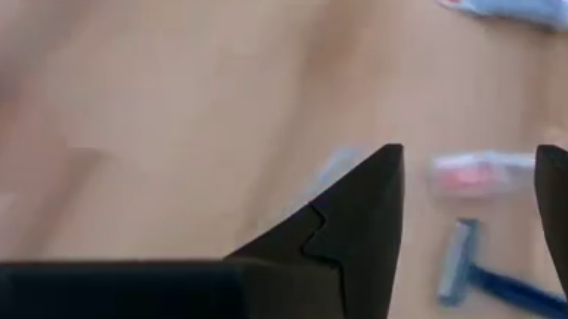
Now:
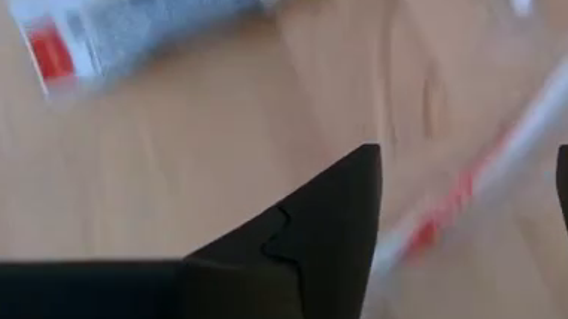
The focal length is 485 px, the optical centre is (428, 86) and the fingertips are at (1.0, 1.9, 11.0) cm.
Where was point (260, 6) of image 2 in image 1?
[554, 26]
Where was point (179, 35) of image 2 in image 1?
[517, 15]
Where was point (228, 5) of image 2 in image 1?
[545, 17]
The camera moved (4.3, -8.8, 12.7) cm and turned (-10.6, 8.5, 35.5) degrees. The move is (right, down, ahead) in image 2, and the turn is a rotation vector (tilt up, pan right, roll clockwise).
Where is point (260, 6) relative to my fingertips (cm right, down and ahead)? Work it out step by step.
In image 1: (554, 26)
Lens distortion: small
With the camera's turn undone = (554, 26) rotated by (10.6, -8.5, -35.5) degrees = (401, -104)
Shift in x = 401 - 260 = 141 px
Pixels from centre = 401 - 428 = -27 px
Depth = (focal length * move right - pixels from centre * move ahead) / shift = (485 * 4.3 - (-27) * 12.7) / 141 = (2085.5 - (-342.9)) / 141 = 2428.4 / 141 = 17.2 cm
Right of the camera = (x - centre x) * depth / focal length = (260 - 428) * 17.2 / 485 = -6.0 cm
Down from the camera = (y - centre y) * depth / focal length = (6 - 86) * 17.2 / 485 = -2.8 cm
Offset = (right, down, depth) - fingertips = (-6.0, -2.8, 17.2) - (1.0, 1.9, 11.0) = (-7.0, -4.7, 6.2) cm
Between the fingers? no
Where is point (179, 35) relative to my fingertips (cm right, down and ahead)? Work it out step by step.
In image 1: (517, 15)
Lens distortion: small
With the camera's turn undone = (517, 15) rotated by (10.6, -8.5, -35.5) degrees = (363, -93)
Shift in x = 363 - 179 = 184 px
Pixels from centre = 363 - 428 = -65 px
Depth = (focal length * move right - pixels from centre * move ahead) / shift = (485 * 4.3 - (-65) * 12.7) / 184 = (2085.5 - (-825.5)) / 184 = 2911 / 184 = 15.8 cm
Right of the camera = (x - centre x) * depth / focal length = (179 - 428) * 15.8 / 485 = -8.1 cm
Down from the camera = (y - centre y) * depth / focal length = (35 - 86) * 15.8 / 485 = -1.7 cm
Offset = (right, down, depth) - fingertips = (-8.1, -1.7, 15.8) - (1.0, 1.9, 11.0) = (-9.1, -3.6, 4.8) cm
Between the fingers? no
